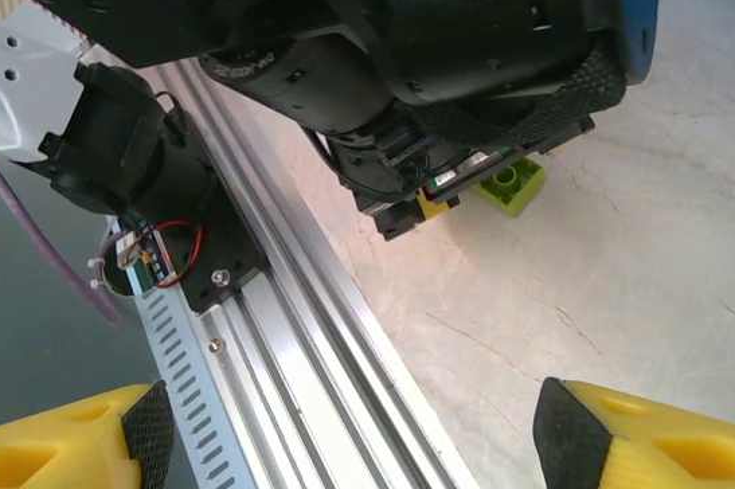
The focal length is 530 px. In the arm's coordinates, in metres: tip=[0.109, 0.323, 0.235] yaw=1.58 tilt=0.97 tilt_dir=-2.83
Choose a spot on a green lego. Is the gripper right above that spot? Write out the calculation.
Green lego: pixel (513, 184)
Spot straight below the gripper: (520, 445)
Offset right in the image: about 0.019 m
Offset up in the image: about 0.140 m
Image right, in the arm's axes = (cos(yaw), sin(yaw)) = (cos(1.58), sin(1.58)) = (-0.009, 1.000)
Image up, in the arm's axes = (-sin(yaw), cos(yaw)) = (-1.000, -0.009)
Move = offset right * image right + offset up * image up = 0.019 * (-0.009, 1.000) + 0.140 * (-1.000, -0.009) = (-0.140, 0.018) m
Goal = tip + move = (0.109, 0.323) + (-0.140, 0.018) = (-0.031, 0.341) m
Length of the move = sqrt((-0.140)^2 + 0.018^2) = 0.141 m
Lined up (within 0.02 m)? 0.141 >= 0.02, so no
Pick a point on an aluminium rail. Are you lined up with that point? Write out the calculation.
Aluminium rail: pixel (324, 358)
Spot straight below the gripper: (520, 445)
Offset right in the image: about -0.116 m
Offset up in the image: about 0.055 m
Image right, in the arm's axes = (cos(yaw), sin(yaw)) = (cos(1.58), sin(1.58)) = (-0.009, 1.000)
Image up, in the arm's axes = (-sin(yaw), cos(yaw)) = (-1.000, -0.009)
Move = offset right * image right + offset up * image up = -0.116 * (-0.009, 1.000) + 0.055 * (-1.000, -0.009) = (-0.054, -0.116) m
Goal = tip + move = (0.109, 0.323) + (-0.054, -0.116) = (0.055, 0.207) m
Length of the move = sqrt((-0.054)^2 + (-0.116)^2) = 0.128 m
Lined up (within 0.02 m)? 0.128 >= 0.02, so no
